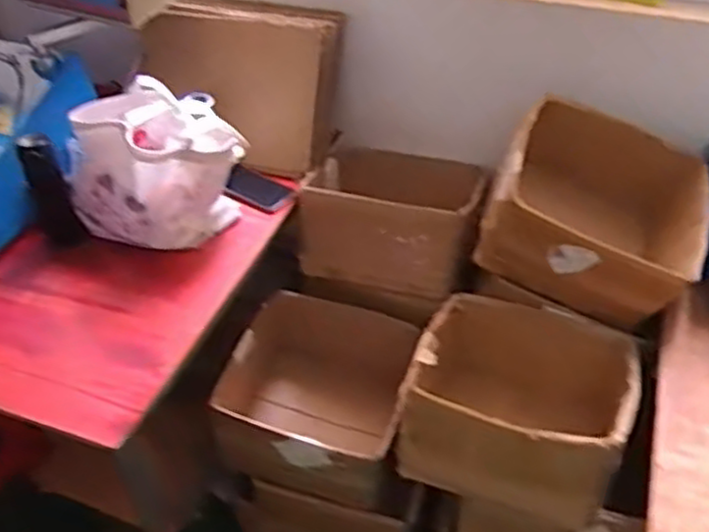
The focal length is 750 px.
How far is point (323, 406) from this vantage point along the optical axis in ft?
4.799

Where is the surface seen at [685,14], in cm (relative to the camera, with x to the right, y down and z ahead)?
(60.3, -45.9, 136.7)

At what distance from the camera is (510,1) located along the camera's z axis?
142.8 cm

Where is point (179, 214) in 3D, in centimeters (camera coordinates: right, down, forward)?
(-30.4, -8.9, 130.2)

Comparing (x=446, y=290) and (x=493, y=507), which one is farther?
(x=446, y=290)

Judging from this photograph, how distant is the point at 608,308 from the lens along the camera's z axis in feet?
4.103

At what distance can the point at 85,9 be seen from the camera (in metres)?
1.360

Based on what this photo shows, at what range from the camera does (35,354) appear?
1161mm

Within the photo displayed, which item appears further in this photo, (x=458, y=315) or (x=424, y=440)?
(x=458, y=315)

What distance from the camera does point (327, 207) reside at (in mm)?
1425

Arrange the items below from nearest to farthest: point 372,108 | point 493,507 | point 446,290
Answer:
point 493,507 < point 446,290 < point 372,108

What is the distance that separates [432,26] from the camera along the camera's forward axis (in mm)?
1483

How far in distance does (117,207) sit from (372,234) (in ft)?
1.517

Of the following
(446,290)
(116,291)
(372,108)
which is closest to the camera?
(116,291)

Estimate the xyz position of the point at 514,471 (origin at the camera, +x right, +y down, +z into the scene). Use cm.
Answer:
(23.0, 29.7, 108.3)

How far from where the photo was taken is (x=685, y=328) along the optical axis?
4.000ft

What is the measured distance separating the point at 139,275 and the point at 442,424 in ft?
1.941

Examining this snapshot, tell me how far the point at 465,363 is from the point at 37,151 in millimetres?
818

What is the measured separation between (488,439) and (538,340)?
29.0 centimetres

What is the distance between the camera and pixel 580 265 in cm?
120.8

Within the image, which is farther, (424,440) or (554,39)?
(554,39)

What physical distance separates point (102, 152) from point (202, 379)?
576 mm

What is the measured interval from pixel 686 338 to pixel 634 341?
0.293 ft
